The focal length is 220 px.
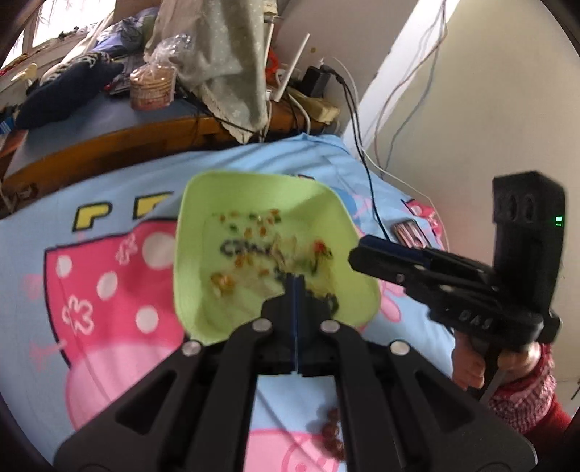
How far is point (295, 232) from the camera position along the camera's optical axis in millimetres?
267

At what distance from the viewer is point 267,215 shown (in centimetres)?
26.4

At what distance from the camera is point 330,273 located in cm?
24.2

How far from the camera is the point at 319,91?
41.6cm

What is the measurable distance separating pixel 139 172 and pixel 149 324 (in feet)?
0.682

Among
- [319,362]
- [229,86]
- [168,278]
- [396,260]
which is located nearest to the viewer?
[319,362]

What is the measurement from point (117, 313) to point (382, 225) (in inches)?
14.34

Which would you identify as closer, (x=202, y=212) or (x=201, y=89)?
(x=202, y=212)

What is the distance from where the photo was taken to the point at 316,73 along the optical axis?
377 mm

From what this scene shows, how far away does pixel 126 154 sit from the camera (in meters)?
0.256

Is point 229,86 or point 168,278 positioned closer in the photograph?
point 168,278

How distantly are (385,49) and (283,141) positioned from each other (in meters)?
0.289

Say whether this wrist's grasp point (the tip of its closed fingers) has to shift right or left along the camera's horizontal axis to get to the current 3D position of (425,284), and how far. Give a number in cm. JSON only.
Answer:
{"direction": "right", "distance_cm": 7.5}

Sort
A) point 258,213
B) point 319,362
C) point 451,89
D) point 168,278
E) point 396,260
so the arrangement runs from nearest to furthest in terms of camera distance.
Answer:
point 319,362, point 396,260, point 168,278, point 258,213, point 451,89

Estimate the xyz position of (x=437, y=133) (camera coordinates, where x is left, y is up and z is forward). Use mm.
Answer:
(-334, 222, 403)

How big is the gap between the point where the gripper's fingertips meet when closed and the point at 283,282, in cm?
9.0

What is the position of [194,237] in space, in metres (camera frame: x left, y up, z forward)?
(0.092, -0.008, 0.193)

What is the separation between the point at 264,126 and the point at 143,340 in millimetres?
373

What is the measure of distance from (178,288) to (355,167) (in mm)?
399

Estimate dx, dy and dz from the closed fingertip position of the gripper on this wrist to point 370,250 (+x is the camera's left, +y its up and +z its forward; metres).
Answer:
(-0.051, 0.021, 0.012)

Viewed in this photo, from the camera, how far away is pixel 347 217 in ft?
0.791

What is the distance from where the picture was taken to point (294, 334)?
0.076 metres

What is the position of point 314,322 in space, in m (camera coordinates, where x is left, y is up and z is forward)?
(-0.008, -0.037, 0.084)

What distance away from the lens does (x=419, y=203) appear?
17.15 inches

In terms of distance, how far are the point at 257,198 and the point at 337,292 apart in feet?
0.448

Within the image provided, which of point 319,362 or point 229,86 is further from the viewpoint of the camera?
point 229,86

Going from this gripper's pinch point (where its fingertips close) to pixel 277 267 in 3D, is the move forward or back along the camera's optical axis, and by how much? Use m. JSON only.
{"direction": "forward", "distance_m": 0.096}
